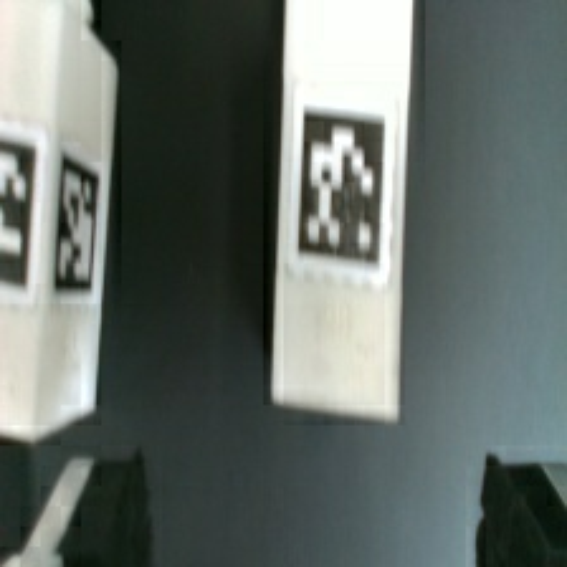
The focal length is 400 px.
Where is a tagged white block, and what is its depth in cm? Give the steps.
Pixel: (348, 67)
Opposite edges: (278, 206), (402, 210)
Apparent size = √((402 - 278)² + (210 - 206)²) = 124 px
Actual size ≈ 3.0 cm
Distance = focal length × actual size / apparent size = 400 × 3.0 / 124 = 9.7 cm
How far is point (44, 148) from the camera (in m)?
0.099
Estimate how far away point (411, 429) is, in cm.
12.6
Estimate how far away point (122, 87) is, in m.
0.128
